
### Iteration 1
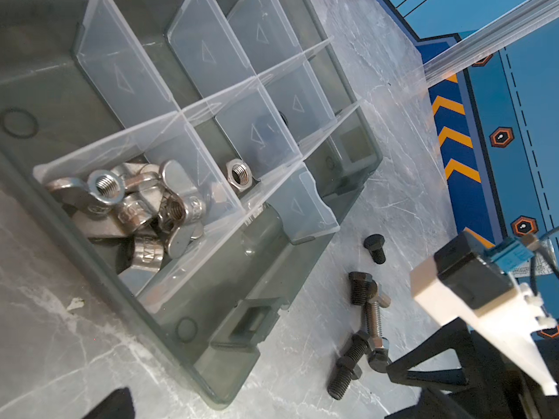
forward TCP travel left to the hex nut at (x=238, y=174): 171 millimeters

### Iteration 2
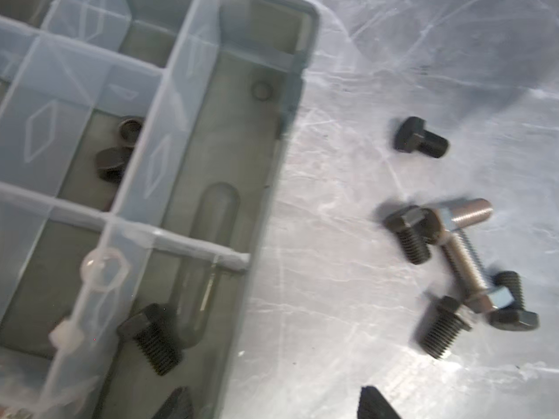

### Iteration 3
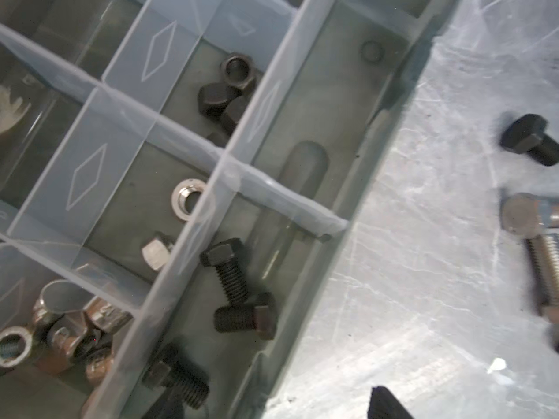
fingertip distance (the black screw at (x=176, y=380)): 83 millimeters

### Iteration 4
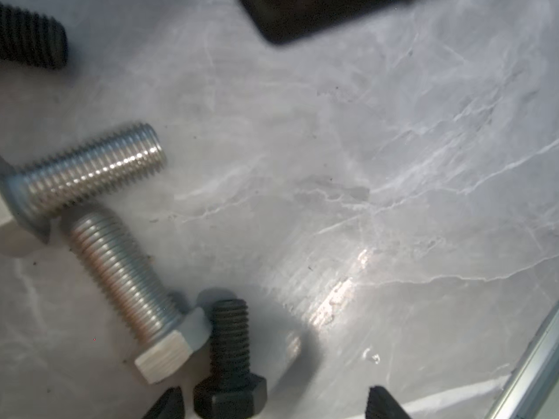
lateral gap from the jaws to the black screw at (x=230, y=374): 14 millimeters left

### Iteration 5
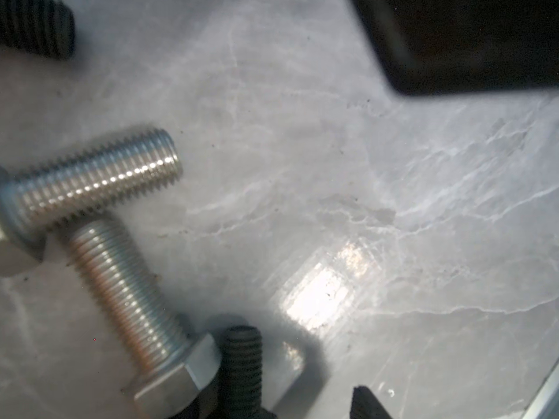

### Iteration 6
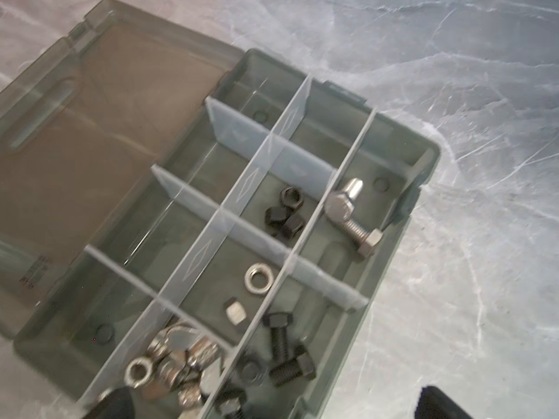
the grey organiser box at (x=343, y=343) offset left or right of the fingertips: 51 millimeters right
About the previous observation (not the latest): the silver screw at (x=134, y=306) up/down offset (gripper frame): 37 millimeters up
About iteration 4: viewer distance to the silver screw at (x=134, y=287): 89 millimeters
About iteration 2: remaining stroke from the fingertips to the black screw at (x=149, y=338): 57 millimeters
